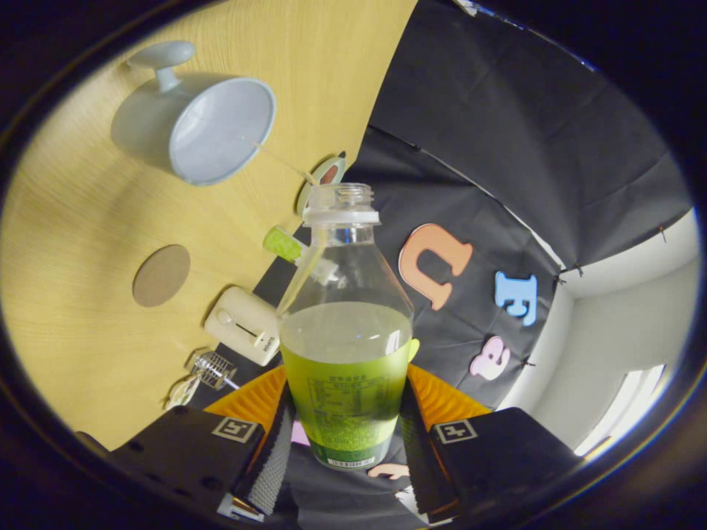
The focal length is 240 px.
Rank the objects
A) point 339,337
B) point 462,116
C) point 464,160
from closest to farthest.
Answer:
point 339,337 → point 462,116 → point 464,160

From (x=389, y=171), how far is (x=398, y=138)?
20.6 centimetres

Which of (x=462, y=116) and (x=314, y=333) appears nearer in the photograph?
(x=314, y=333)

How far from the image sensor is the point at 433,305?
2.890 feet

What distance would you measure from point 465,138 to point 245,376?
1307 millimetres

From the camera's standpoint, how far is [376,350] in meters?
0.09

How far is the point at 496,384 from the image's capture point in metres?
0.95

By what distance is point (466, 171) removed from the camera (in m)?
0.87

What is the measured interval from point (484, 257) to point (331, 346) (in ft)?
3.38

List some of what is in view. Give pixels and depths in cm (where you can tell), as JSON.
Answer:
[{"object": "cup", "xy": [197, 125]}, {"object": "bottle", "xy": [346, 323], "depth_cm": 9.4}, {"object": "worktop", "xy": [79, 221]}, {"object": "coaster", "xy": [161, 275]}]

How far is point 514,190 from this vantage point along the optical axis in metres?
0.82

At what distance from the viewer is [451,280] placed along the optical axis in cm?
89.8

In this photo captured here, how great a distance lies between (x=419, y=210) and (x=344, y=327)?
84.8 centimetres

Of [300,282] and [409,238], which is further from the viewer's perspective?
[409,238]

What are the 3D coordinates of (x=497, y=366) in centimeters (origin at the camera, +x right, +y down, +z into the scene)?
(75.0, 60.1, 95.0)

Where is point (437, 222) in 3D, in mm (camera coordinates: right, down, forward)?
(328, -192, 880)

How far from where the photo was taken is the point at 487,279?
937mm

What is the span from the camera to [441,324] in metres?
0.88
